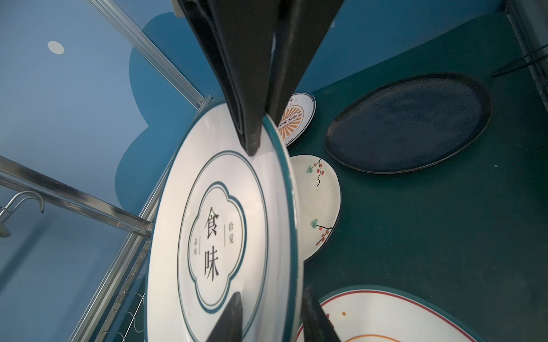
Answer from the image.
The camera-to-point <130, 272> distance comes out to 445 millimetres.
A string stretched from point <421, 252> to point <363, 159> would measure 132 millimetres.
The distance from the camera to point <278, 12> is 61 millimetres.
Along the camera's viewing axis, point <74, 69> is 449 millimetres out.
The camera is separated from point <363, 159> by 285 millimetres.
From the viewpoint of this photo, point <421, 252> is 205 millimetres away.
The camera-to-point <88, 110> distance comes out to 464 millimetres.
